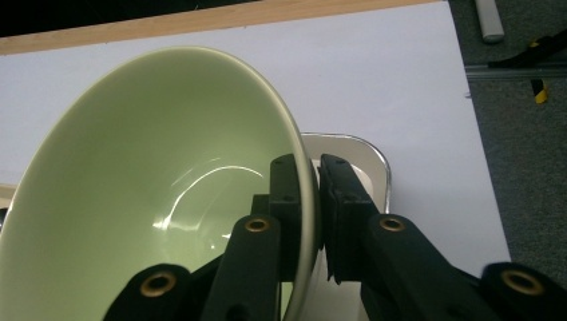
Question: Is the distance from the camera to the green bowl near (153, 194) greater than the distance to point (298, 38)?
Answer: No.

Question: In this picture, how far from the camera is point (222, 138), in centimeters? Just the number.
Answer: 17.3

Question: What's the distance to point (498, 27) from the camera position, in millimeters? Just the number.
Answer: 1161

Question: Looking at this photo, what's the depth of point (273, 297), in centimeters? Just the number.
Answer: 5.0

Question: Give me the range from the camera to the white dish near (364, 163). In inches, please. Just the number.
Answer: 6.9

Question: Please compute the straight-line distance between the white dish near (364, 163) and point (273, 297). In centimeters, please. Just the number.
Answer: 13.6

